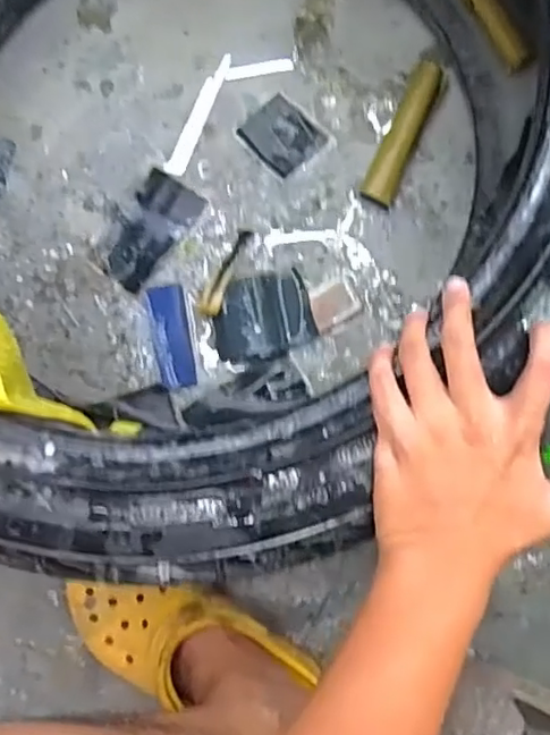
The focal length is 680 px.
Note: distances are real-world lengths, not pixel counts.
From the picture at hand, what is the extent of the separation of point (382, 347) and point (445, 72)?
1.257ft

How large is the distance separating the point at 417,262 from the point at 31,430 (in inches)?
15.35

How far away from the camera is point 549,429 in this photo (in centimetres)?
38.2

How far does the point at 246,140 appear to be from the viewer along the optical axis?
0.66 metres

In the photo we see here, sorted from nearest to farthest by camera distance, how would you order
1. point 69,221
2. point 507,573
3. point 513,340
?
point 513,340 → point 507,573 → point 69,221

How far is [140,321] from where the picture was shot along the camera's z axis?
2.147ft

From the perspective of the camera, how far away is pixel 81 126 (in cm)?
68.3

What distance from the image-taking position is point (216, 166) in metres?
0.66

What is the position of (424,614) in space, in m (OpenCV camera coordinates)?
(0.071, 0.116, 0.329)

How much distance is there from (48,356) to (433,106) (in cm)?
44.5

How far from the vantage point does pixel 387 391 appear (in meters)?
0.37

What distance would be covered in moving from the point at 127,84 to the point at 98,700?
23.33 inches

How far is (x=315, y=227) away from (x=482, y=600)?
0.40 meters

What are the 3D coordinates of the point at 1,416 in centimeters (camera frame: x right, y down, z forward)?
(-17.0, 3.0, 42.2)

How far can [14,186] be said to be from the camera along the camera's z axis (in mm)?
683

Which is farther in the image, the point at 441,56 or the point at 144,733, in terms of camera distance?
the point at 441,56

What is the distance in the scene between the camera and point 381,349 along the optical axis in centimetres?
39.7

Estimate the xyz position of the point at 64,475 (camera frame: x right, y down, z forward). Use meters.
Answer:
(-0.122, 0.062, 0.395)

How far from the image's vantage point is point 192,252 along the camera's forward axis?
65.5 cm

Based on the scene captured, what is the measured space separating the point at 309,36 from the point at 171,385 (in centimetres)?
37.2

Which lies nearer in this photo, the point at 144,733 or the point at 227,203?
the point at 144,733

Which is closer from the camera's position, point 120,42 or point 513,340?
point 513,340

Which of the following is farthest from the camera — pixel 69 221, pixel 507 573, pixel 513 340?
pixel 69 221
